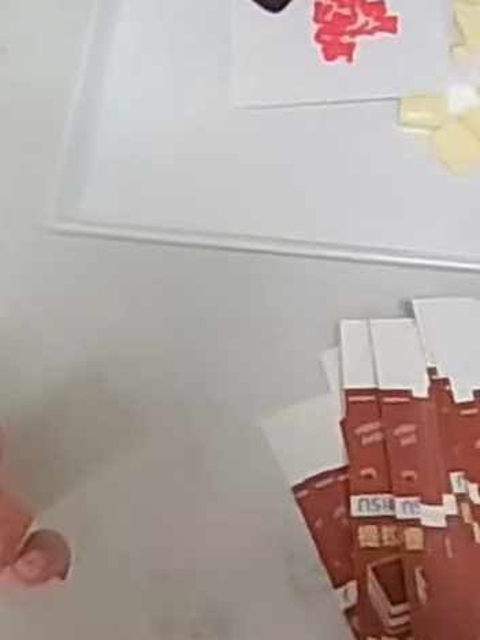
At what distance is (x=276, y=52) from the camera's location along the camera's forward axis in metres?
0.751

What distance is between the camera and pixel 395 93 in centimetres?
73.5

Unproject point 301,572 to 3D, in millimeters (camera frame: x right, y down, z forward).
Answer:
(38, 151, 634)

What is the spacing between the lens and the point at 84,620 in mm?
623

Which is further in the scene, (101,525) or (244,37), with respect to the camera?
(244,37)

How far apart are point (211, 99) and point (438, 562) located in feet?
1.162

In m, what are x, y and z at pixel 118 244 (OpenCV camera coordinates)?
(-0.083, -0.052, 0.703)

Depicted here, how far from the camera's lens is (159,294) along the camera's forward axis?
68.2cm

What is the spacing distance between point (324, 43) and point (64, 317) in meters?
0.280

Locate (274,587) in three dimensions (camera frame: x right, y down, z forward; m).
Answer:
(0.021, 0.160, 0.633)

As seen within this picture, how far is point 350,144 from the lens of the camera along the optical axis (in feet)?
2.395

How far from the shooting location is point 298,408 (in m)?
0.664

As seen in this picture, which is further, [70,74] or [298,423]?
[70,74]

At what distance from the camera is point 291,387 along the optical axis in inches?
26.28

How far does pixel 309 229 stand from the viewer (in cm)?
72.4

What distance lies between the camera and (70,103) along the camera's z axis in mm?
731

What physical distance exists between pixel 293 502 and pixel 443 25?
36.8 cm

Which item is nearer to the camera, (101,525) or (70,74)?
(101,525)

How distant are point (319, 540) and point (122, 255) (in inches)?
8.95

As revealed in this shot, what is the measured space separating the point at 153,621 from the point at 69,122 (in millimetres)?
339

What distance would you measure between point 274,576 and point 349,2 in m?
0.420
